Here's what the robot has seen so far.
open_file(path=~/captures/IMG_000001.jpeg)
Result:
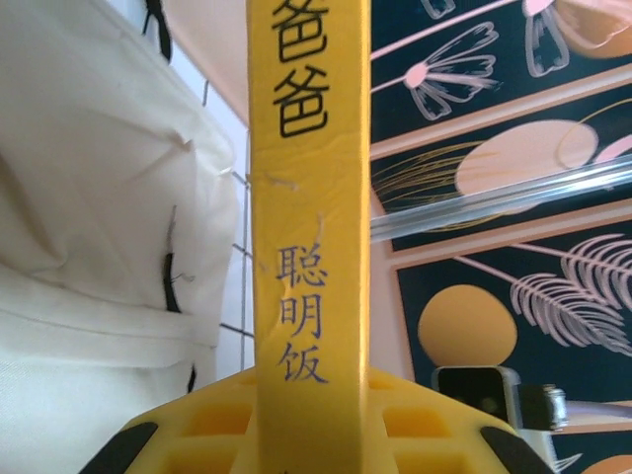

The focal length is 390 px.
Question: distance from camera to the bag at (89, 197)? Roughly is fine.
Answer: ~239mm

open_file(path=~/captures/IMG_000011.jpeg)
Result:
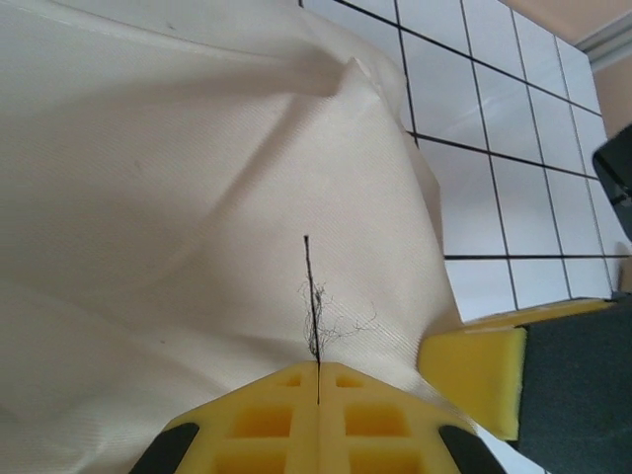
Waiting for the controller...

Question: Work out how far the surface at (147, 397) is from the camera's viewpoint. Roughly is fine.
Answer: ~165mm

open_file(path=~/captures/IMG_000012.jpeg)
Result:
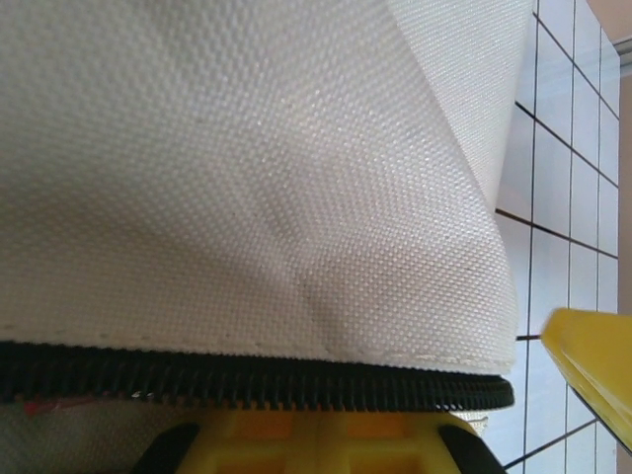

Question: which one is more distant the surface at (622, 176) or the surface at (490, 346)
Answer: the surface at (622, 176)

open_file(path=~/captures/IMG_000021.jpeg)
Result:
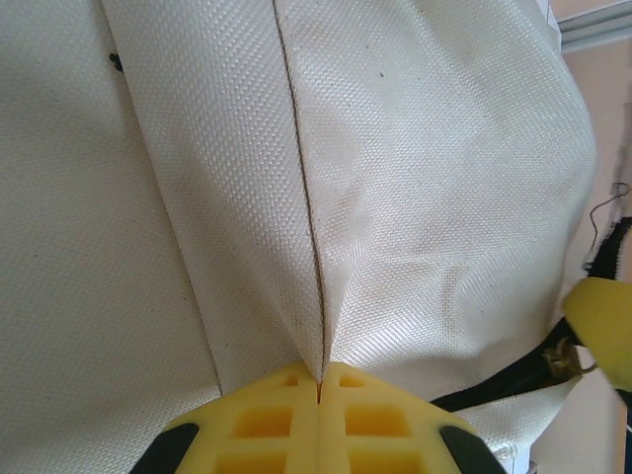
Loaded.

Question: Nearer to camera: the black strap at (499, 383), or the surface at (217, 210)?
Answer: the surface at (217, 210)

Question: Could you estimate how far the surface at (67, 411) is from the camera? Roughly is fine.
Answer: ~87mm

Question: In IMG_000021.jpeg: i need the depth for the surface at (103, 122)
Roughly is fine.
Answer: ~84mm

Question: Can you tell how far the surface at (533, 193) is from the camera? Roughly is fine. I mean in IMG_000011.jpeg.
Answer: ~400mm

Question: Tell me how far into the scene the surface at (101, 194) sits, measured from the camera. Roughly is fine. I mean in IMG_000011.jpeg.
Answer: ~168mm

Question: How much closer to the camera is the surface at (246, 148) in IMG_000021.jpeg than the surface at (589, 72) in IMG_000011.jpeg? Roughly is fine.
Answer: 474mm

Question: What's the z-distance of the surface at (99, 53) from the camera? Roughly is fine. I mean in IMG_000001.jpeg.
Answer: ~258mm

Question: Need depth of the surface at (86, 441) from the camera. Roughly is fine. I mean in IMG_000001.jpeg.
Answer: ~223mm

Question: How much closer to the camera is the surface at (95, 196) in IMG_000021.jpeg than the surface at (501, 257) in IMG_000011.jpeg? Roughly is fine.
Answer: 260mm

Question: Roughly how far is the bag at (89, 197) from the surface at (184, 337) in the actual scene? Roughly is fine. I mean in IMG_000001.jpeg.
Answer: ~125mm

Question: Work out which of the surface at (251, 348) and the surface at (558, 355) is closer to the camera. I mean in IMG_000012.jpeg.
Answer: the surface at (251, 348)

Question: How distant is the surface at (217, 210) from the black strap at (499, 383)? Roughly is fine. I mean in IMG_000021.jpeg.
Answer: ~126mm

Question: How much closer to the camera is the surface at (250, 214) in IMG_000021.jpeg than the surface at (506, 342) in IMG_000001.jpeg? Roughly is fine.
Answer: 659mm

